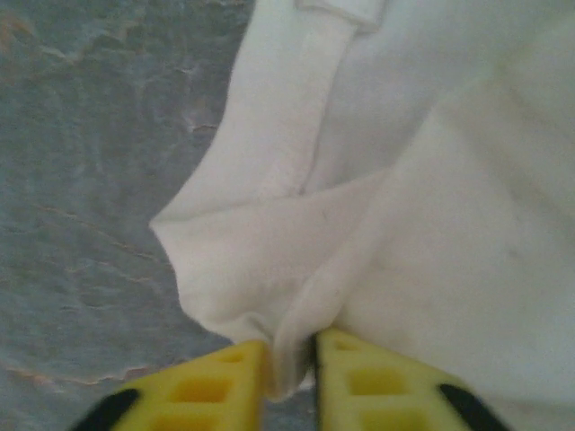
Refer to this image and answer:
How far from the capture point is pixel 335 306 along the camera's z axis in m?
0.092

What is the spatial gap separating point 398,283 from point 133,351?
0.346 ft

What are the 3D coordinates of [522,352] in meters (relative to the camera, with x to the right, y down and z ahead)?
(0.056, 0.032, 0.082)

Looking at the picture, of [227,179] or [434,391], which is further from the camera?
[227,179]

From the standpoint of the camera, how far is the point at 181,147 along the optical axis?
107mm

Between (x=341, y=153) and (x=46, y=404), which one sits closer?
(x=341, y=153)

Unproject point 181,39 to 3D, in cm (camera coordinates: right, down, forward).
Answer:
(-2.9, -5.0, 9.9)

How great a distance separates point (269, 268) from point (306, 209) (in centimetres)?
1.9

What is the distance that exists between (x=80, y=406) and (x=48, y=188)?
3.90 inches

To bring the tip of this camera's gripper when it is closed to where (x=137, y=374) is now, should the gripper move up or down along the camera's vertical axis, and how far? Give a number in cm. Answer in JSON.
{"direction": "down", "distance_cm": 2.8}

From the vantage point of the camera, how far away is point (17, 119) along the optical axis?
0.131m

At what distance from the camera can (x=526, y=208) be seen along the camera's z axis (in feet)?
0.247

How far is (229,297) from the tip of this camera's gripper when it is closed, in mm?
21

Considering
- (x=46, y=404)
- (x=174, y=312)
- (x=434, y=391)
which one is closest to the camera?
(x=434, y=391)

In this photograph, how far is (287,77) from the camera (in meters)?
0.087

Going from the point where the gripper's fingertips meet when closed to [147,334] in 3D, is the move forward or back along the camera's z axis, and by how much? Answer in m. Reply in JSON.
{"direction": "forward", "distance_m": 0.037}

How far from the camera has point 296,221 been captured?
0.092m

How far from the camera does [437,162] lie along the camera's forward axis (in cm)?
7.8

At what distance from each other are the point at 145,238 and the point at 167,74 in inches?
2.12

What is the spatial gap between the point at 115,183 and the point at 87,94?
0.100 ft

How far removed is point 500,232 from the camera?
78 millimetres

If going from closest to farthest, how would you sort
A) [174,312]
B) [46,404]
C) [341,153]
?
[341,153] → [174,312] → [46,404]

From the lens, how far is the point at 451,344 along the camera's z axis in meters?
0.086

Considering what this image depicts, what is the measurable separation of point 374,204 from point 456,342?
0.040 metres

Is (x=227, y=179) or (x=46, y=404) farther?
(x=46, y=404)

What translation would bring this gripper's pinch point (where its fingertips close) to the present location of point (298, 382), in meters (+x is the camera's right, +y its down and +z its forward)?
(0.003, 0.011, 0.004)

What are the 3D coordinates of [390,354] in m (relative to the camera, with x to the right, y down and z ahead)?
(0.023, 0.030, 0.076)
